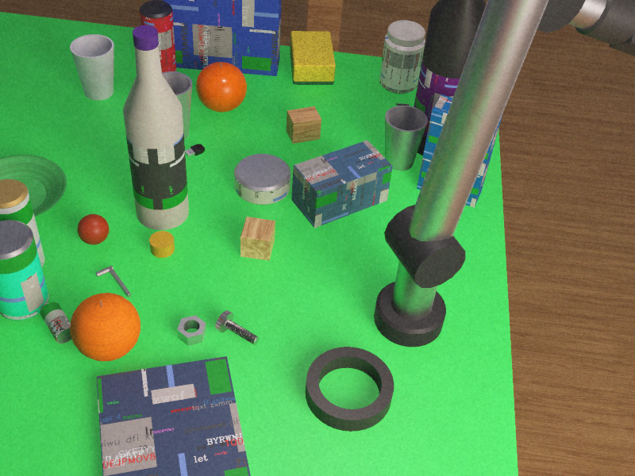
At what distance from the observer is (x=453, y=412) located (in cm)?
101.0

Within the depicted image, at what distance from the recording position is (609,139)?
8.895 ft

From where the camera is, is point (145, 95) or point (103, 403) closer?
point (103, 403)

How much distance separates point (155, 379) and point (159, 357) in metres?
0.045

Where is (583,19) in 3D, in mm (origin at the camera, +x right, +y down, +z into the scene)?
(291, -239, 911)

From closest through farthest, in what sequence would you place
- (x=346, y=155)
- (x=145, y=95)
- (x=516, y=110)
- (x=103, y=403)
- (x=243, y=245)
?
(x=103, y=403) < (x=145, y=95) < (x=243, y=245) < (x=346, y=155) < (x=516, y=110)

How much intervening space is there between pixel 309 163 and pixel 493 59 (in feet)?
1.465

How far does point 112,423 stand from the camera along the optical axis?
95.4 cm

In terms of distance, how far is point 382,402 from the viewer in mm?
985

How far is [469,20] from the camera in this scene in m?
1.174

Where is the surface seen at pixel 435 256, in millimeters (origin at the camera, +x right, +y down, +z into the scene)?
(135, 21, 959)

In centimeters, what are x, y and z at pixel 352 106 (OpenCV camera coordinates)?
(6.0, -22.5, 142.9)

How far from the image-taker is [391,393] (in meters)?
0.994

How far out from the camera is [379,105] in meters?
1.436

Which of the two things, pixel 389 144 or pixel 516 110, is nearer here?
pixel 389 144

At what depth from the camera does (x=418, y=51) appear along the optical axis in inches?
55.21

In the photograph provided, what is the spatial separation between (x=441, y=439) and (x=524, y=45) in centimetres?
46.2

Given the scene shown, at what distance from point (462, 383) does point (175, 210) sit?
46.1 centimetres

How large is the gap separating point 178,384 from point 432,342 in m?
0.329

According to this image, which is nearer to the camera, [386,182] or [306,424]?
[306,424]

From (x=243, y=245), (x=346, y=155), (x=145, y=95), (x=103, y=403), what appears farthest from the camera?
(x=346, y=155)

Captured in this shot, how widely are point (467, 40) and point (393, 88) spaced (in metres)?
0.276

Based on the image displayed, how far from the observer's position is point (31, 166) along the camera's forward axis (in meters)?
1.252
